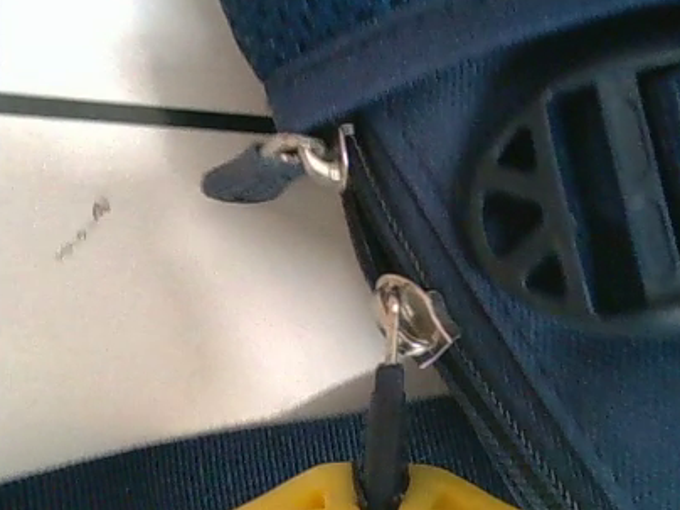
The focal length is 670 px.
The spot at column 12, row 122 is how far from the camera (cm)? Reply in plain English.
Close to 11.8 cm.
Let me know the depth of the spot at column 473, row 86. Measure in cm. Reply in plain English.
Looks like 8.7 cm.
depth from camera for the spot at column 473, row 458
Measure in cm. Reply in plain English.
Close to 13.6 cm.
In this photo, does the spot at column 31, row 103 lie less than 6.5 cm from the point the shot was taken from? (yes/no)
no
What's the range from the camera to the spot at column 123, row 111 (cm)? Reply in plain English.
Looks like 12.4 cm.
